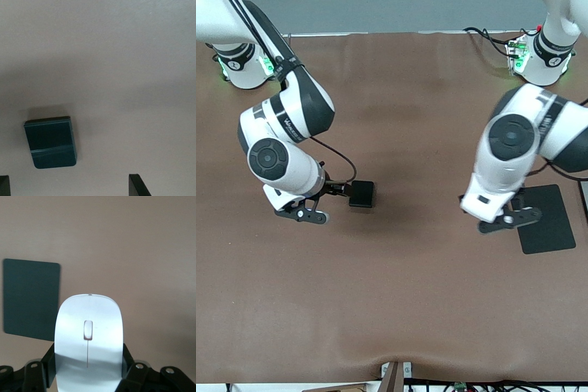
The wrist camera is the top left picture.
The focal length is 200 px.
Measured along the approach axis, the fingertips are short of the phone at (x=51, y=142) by 6 inches.
